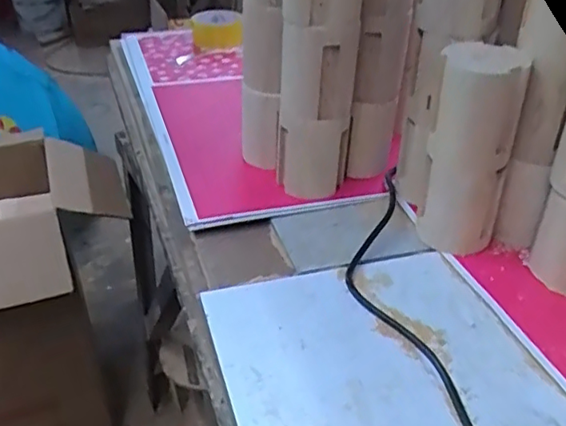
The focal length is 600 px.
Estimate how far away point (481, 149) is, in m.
0.57
